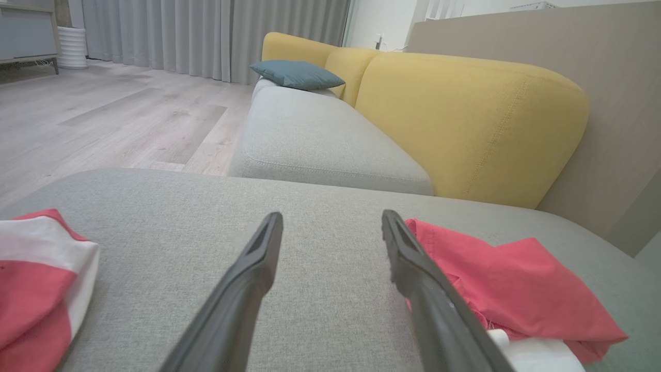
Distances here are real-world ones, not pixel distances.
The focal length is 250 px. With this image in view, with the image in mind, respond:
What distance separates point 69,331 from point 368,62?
66.92 inches

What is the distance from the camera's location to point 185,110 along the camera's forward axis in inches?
73.05

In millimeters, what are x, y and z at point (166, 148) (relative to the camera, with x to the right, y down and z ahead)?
(-831, -245, 1257)

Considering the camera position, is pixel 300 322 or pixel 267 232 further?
pixel 300 322

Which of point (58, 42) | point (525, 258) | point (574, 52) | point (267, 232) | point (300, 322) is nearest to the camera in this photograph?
point (267, 232)

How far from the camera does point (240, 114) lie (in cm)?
208.8

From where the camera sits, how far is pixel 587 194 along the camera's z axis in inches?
25.90

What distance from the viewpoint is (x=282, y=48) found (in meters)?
2.525

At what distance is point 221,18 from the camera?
9.648 ft

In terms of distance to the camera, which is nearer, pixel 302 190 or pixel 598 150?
pixel 302 190

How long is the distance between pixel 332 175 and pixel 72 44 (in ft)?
10.366

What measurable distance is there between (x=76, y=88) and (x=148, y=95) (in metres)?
0.478

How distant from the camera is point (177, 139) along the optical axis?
4.507ft

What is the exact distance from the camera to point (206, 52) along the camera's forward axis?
3.083 m

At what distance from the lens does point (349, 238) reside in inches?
12.55

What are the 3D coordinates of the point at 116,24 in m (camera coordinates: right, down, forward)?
(-2.469, -1.994, 2.759)

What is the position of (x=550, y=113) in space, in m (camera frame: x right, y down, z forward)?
(0.531, -0.202, 0.591)

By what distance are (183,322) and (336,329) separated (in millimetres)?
122

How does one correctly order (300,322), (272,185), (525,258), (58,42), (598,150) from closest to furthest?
(300,322)
(525,258)
(272,185)
(598,150)
(58,42)

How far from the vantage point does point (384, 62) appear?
126.3 centimetres

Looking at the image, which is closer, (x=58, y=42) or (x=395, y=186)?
(x=395, y=186)

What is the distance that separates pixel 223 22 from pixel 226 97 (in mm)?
1223

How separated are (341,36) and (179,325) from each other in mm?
3841
